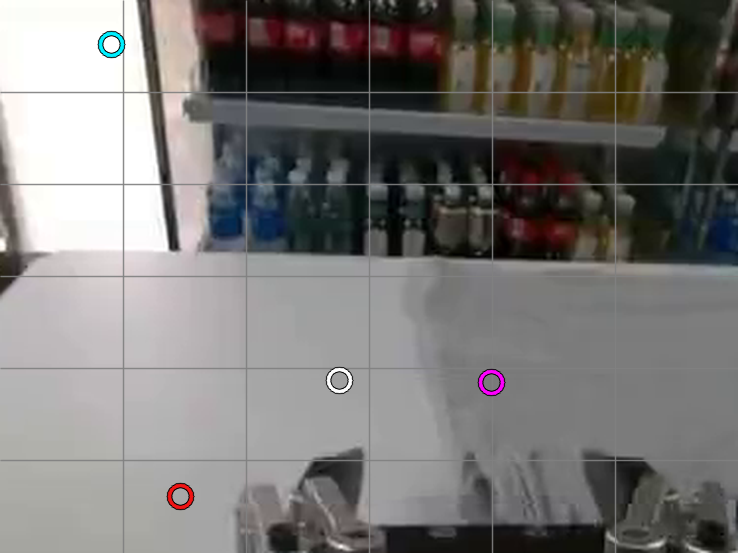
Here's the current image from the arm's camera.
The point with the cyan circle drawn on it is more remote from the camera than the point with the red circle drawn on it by 57.2 inches.
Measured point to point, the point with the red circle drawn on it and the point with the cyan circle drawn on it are 66.9 inches apart.
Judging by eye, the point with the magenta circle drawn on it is 14.3 inches from the camera.
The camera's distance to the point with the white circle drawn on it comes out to 14.3 inches.
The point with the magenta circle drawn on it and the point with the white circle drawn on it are 3.4 inches apart.
